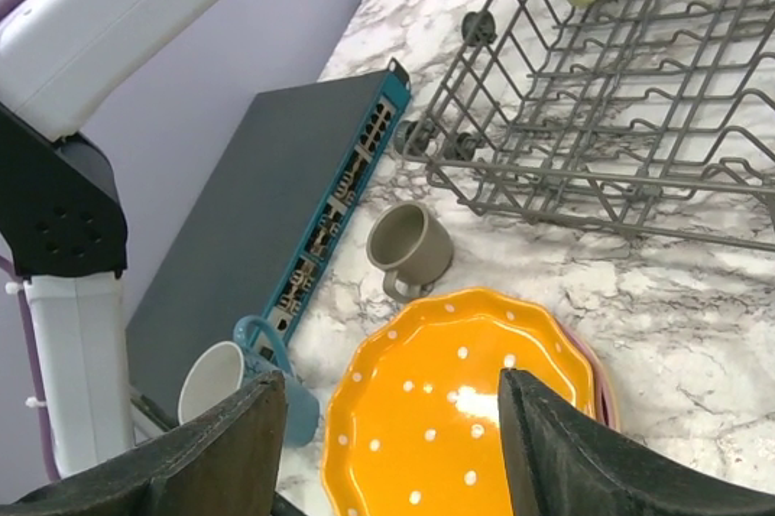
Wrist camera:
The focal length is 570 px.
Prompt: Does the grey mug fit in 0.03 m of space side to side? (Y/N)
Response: N.

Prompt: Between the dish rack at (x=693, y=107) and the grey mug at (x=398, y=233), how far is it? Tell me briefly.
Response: Around 0.258 m, point to point.

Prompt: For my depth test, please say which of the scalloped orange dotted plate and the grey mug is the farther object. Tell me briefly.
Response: The grey mug, it's more distant.

